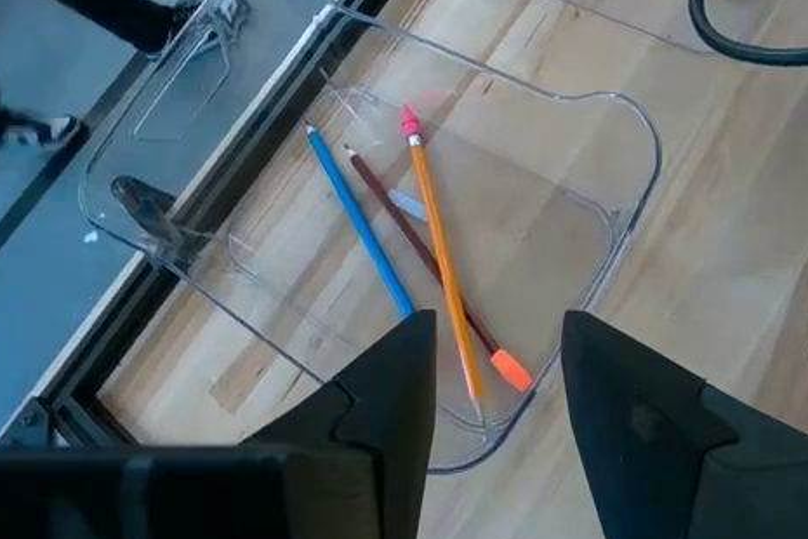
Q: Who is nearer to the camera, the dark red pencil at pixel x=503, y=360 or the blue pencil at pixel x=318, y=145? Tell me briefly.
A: I'd say the dark red pencil.
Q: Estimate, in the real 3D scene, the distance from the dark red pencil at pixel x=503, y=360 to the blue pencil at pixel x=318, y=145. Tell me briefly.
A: 19.0 centimeters
